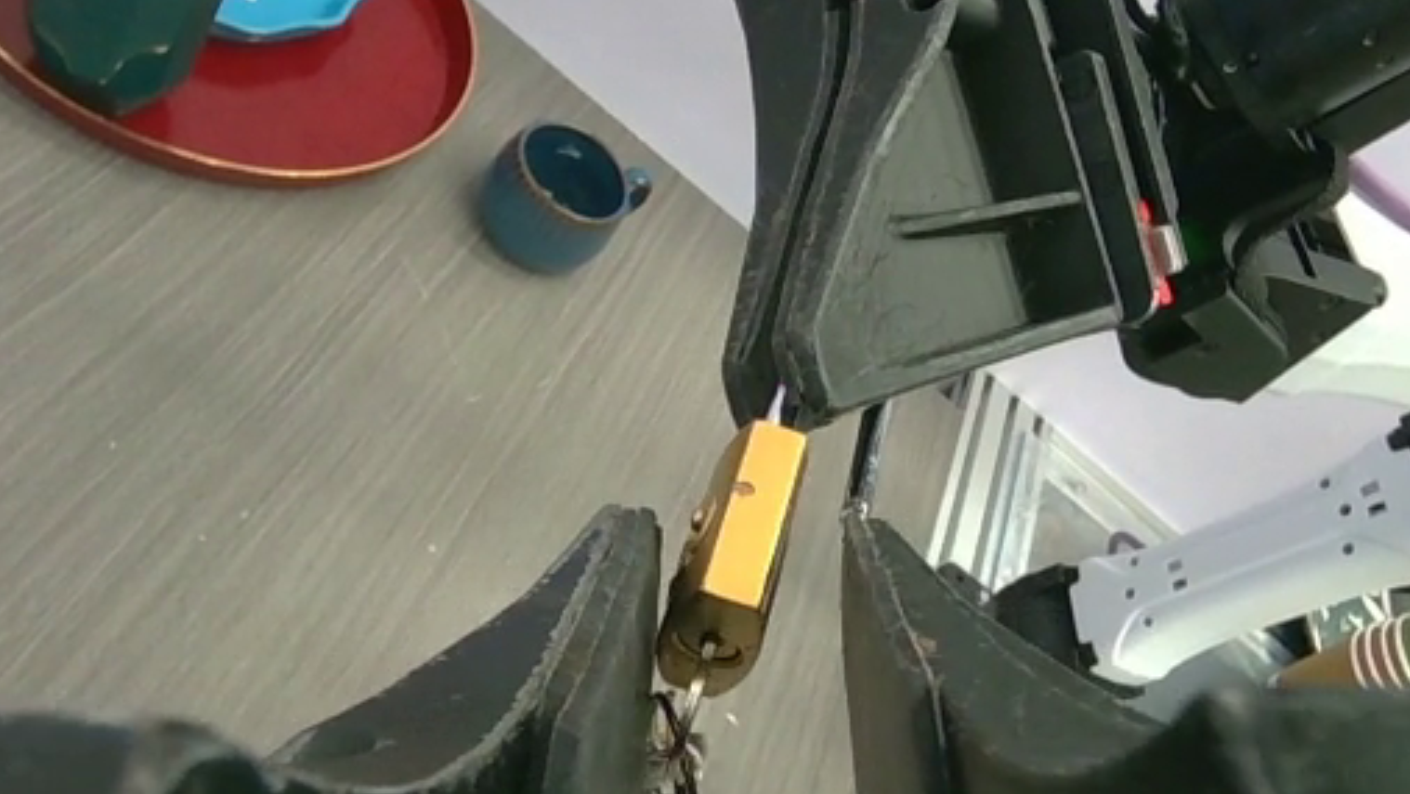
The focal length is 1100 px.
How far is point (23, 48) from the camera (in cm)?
55.0
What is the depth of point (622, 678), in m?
0.100
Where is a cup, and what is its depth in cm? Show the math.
Location: (555, 199)
Edges: (515, 263), (596, 142)
Apparent span = √((596 - 515)² + (263 - 142)²) = 146 px
True span ≈ 9.4 cm
Distance from the camera = focal length × true span / apparent span = 1100 × 9.4 / 146 = 70.8 cm
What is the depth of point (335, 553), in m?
0.531
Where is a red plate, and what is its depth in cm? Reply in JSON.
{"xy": [332, 107], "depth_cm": 65.4}
